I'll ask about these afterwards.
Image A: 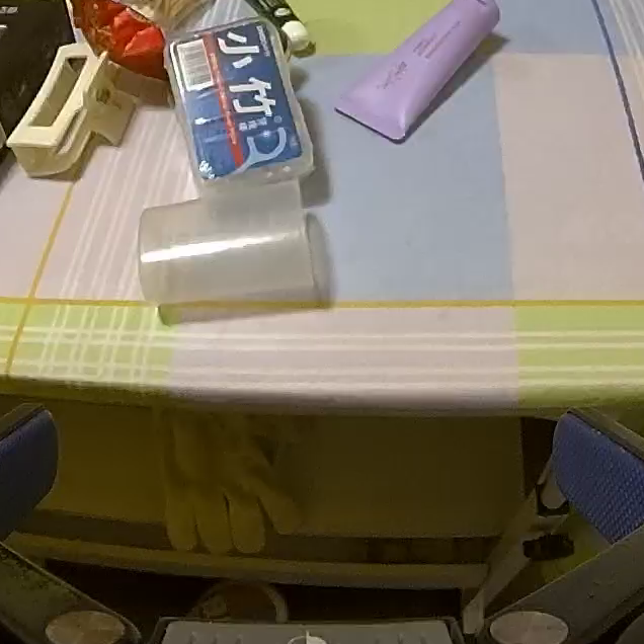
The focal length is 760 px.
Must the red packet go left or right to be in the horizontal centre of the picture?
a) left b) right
b
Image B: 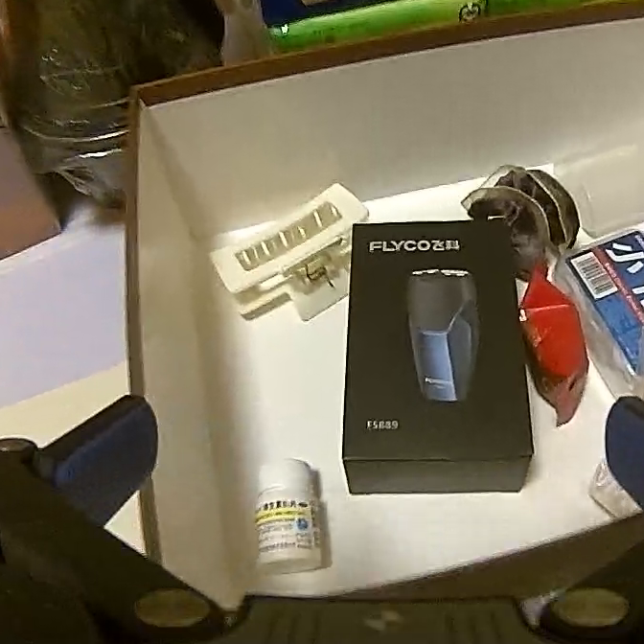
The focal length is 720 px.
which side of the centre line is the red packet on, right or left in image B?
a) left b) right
b
